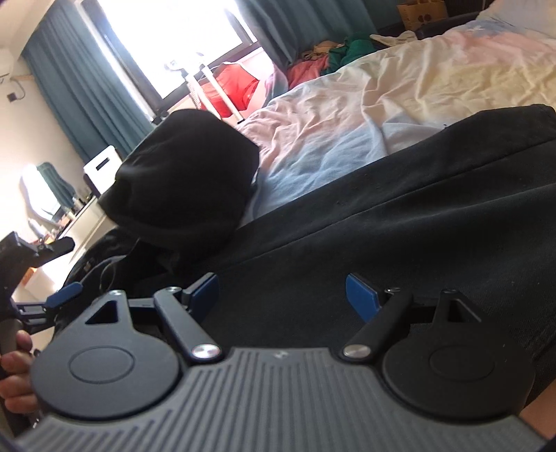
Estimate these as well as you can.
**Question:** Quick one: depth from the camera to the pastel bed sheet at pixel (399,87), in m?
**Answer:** 0.433

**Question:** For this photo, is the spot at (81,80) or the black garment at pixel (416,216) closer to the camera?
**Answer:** black garment at pixel (416,216)

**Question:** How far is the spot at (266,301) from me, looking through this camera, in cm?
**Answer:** 21.2

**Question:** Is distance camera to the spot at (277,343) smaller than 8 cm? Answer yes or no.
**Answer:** no

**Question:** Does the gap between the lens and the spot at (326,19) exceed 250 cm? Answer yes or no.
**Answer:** no

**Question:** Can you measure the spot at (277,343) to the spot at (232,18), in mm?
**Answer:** 2037

